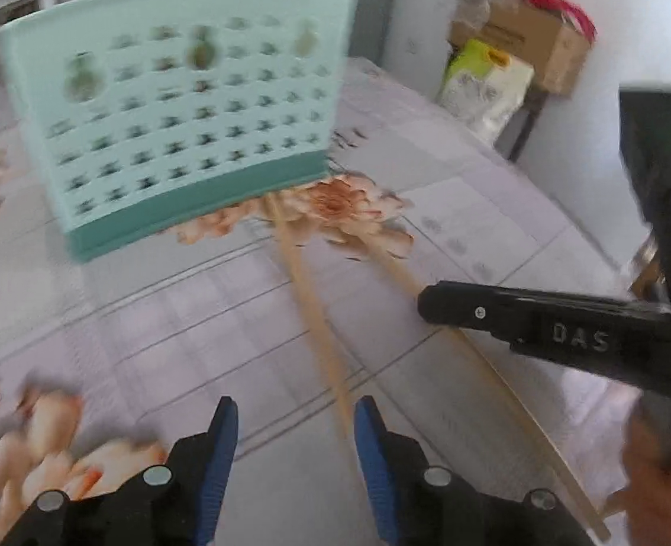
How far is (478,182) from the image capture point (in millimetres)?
305

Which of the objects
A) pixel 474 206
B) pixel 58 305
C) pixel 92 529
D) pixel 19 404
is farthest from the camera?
pixel 474 206

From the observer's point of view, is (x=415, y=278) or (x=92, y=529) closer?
(x=92, y=529)

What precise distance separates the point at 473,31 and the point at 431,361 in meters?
1.36

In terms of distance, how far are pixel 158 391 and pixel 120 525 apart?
9.1 centimetres

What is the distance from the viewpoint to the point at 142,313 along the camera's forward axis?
15.9 cm

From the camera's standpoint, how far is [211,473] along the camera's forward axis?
0.247 feet

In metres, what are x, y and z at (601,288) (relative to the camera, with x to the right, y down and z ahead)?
(0.225, 0.004, 0.246)

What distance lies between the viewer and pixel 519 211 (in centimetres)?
28.8

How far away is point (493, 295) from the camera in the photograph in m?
0.15

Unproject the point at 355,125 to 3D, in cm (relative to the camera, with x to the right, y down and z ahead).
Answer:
(2.3, -14.6, 33.8)

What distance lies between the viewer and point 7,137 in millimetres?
262

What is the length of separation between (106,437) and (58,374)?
43mm

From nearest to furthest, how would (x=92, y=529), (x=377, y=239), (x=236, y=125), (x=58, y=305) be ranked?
(x=92, y=529) → (x=58, y=305) → (x=236, y=125) → (x=377, y=239)

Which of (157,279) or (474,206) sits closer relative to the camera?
(157,279)

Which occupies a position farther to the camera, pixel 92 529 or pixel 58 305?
pixel 58 305

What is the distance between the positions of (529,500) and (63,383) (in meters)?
0.18

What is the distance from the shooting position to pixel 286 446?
131 millimetres

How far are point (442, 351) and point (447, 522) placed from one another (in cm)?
12.1

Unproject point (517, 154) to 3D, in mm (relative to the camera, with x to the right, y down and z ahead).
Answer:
(802, -533, 1399)

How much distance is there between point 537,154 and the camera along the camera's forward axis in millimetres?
1345

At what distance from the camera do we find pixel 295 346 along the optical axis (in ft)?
0.54

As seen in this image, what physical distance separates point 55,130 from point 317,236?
15.6 centimetres
